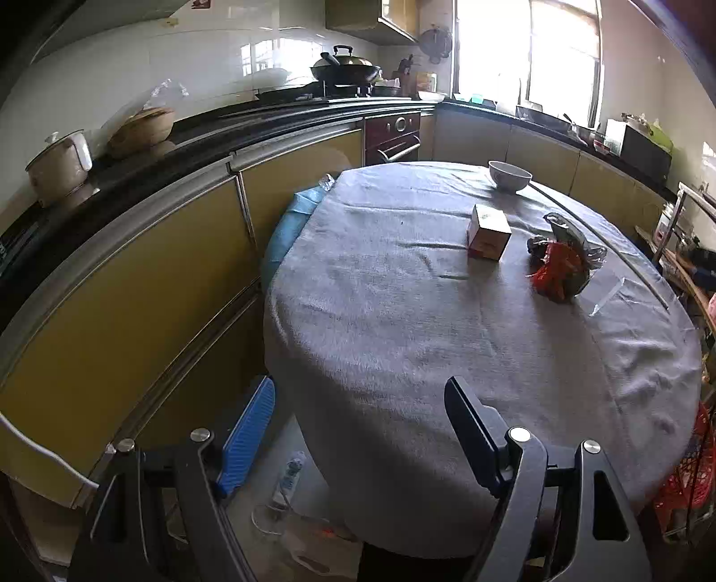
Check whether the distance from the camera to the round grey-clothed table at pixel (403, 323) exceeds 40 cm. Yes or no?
No.
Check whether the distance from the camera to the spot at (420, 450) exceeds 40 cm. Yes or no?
No.
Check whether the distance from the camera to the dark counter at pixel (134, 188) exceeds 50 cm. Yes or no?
No.
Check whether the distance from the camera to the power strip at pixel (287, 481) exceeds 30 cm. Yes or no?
Yes.
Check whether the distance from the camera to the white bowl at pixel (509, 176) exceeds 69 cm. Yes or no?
No.
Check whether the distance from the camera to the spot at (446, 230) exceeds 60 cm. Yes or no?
No.
